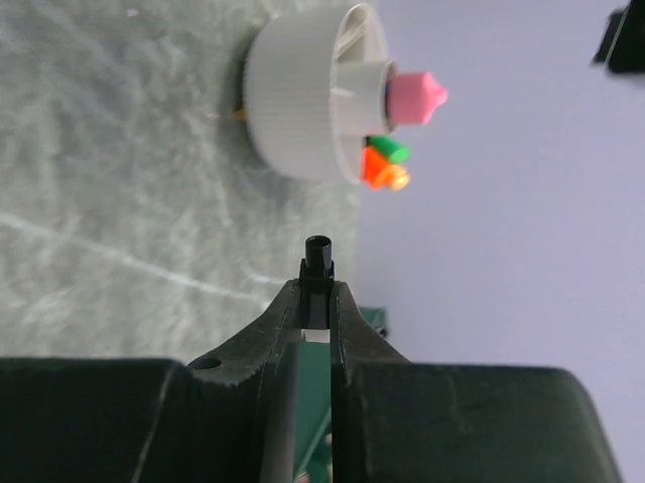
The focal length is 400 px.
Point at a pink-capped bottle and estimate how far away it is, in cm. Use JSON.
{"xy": [414, 95], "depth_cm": 31.8}
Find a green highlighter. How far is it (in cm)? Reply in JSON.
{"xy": [389, 150], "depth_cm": 36.4}
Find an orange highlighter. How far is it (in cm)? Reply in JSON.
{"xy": [381, 173], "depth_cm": 36.2}
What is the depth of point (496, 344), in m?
0.594
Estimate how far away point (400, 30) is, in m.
0.620
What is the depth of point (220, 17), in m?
0.307
